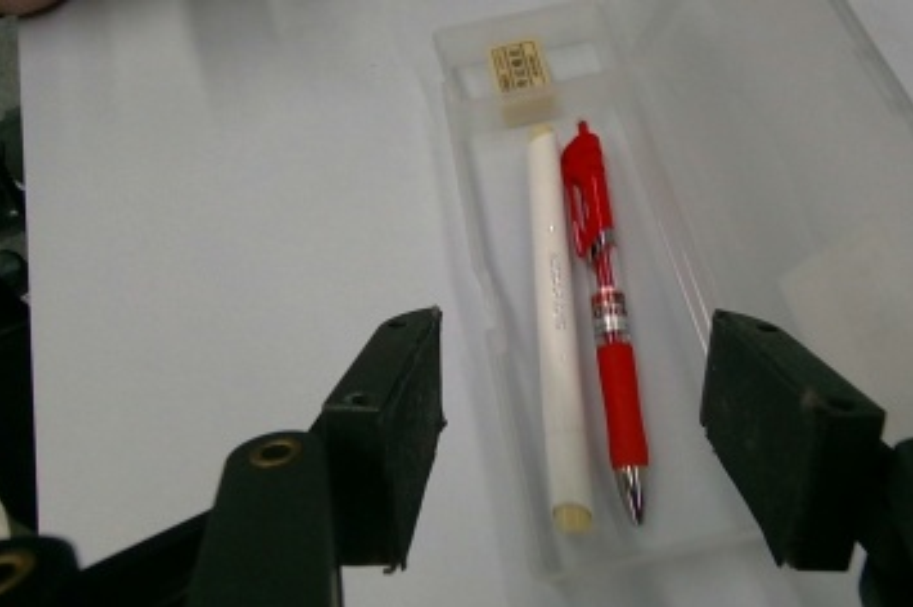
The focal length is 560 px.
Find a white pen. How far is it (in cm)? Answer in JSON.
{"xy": [559, 351], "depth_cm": 18.4}
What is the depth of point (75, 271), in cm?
22.4
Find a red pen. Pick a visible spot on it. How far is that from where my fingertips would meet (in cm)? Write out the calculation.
Where the fingertips would meet: pixel (562, 341), depth ≈ 11.2 cm
Red pen: pixel (582, 158), depth ≈ 20.9 cm
Forward = object depth − fingertip depth = 20.9 − 11.2 = 9.7 cm
Right of the fingertips ≈ 1.5 cm
Down from the fingertips ≈ -6.3 cm
Distance = √(forward² + right² + down²) = √(9.7² + 1.5² + (-6.3)²) = 11.7 cm
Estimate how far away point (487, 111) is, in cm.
23.7
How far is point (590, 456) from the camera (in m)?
0.176
